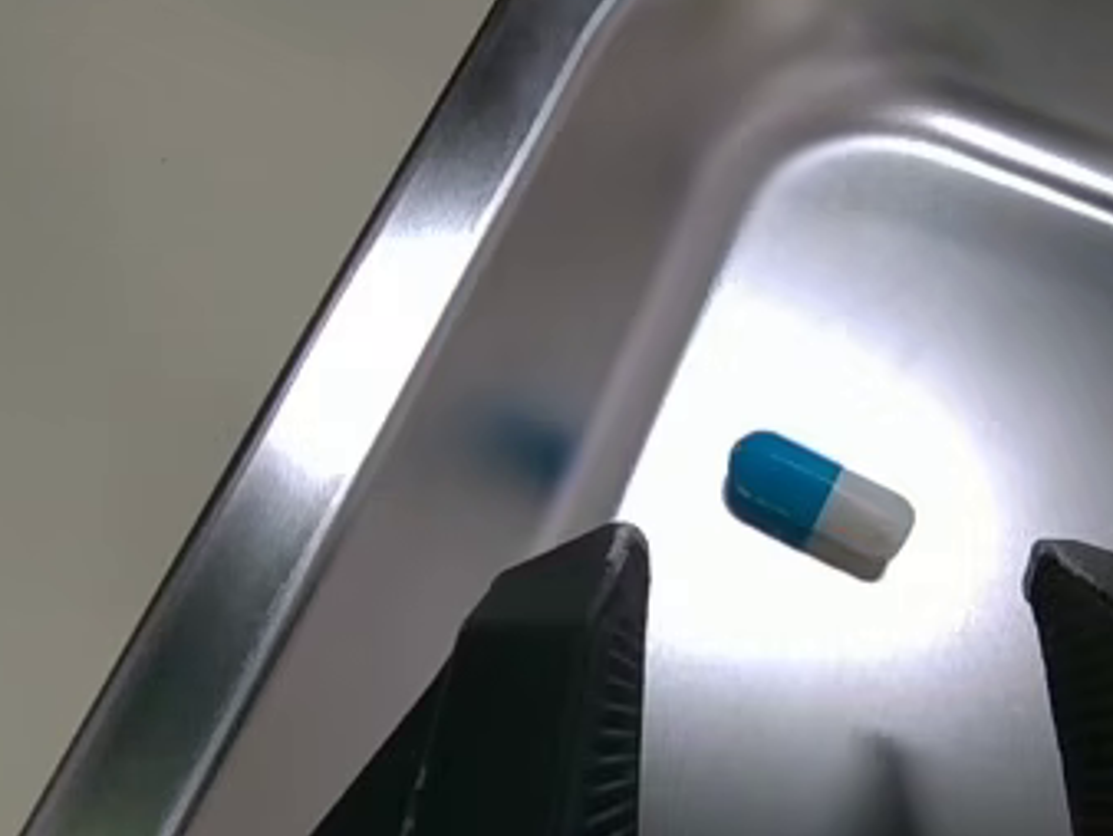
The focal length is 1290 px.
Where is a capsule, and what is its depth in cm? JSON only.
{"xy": [788, 492], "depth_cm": 13.5}
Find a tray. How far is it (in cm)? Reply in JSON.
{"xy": [963, 153], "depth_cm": 15.2}
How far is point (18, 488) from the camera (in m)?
0.131
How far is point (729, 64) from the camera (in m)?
0.142
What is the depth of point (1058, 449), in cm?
14.3
